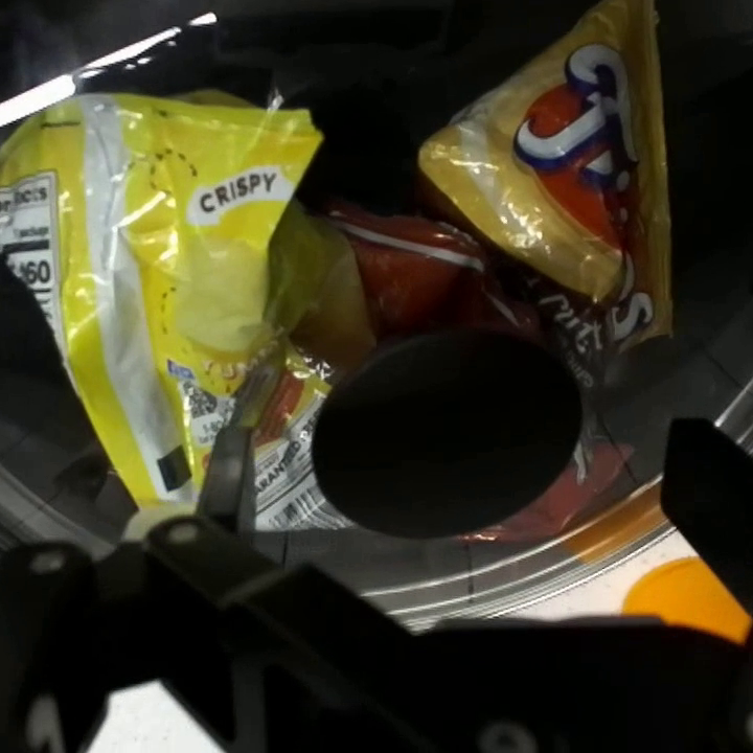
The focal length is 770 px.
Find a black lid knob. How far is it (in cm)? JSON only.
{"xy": [445, 434], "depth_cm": 17.0}
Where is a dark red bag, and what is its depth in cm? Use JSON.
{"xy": [415, 273], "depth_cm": 20.7}
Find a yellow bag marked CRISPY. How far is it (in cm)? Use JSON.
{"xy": [227, 251], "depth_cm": 17.9}
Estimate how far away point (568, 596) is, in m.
0.38
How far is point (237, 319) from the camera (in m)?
0.18
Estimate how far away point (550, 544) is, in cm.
26.0
